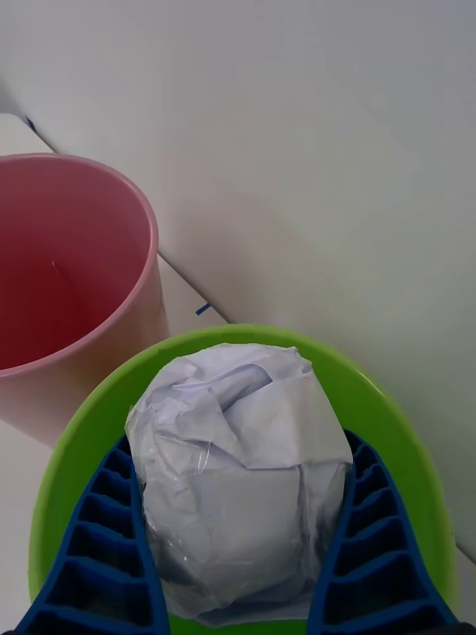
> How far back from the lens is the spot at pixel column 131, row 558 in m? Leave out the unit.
0.090
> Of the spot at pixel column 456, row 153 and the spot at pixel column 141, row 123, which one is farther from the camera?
spot at pixel column 141, row 123
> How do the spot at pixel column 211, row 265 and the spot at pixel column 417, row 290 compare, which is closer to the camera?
spot at pixel column 417, row 290
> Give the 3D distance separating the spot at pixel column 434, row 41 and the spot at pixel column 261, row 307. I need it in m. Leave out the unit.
0.259
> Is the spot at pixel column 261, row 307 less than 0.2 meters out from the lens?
nope
